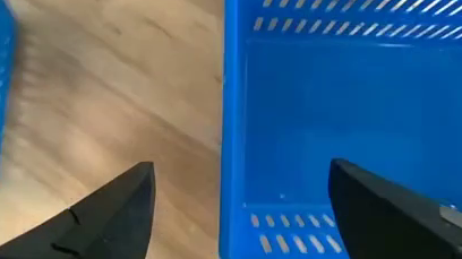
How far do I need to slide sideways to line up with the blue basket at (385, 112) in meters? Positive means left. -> -0.085
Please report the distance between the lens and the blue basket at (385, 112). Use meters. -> 0.200
